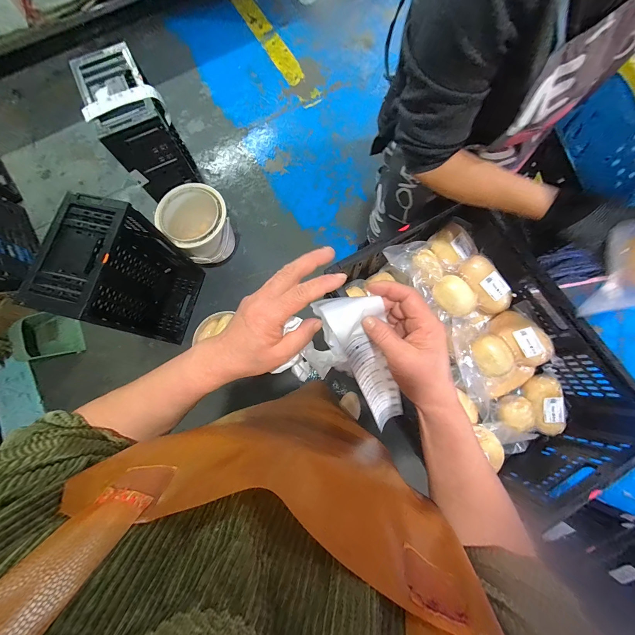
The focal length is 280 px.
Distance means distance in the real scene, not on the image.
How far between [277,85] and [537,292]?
1.978m

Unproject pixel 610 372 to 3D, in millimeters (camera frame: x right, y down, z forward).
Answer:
(584, 110, 548)

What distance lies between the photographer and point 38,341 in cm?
131.4

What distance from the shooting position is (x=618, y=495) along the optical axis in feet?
4.034

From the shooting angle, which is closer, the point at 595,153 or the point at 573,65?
the point at 573,65

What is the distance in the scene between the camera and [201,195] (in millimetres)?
1259

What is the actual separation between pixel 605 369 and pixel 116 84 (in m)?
1.715

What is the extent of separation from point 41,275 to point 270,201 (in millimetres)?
1075

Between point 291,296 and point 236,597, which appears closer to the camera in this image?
point 236,597

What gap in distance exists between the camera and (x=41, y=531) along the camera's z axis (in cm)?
16.2

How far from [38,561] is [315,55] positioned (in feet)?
8.058

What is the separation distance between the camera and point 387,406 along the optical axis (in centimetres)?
51.4

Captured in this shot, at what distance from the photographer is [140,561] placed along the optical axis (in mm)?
157

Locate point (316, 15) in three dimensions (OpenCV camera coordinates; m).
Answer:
(-0.009, -1.964, 1.790)

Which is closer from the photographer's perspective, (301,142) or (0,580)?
(0,580)

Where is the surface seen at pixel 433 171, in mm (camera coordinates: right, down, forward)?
(192, -240, 454)

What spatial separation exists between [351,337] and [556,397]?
2.118 feet

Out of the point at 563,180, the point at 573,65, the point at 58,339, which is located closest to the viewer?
the point at 573,65

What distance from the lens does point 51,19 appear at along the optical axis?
5.305 feet

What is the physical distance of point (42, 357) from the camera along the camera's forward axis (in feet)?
4.289

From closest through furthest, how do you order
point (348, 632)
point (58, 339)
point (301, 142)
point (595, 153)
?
point (348, 632) → point (595, 153) → point (58, 339) → point (301, 142)

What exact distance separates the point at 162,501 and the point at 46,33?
279.3 centimetres

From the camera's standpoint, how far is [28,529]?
16.2cm
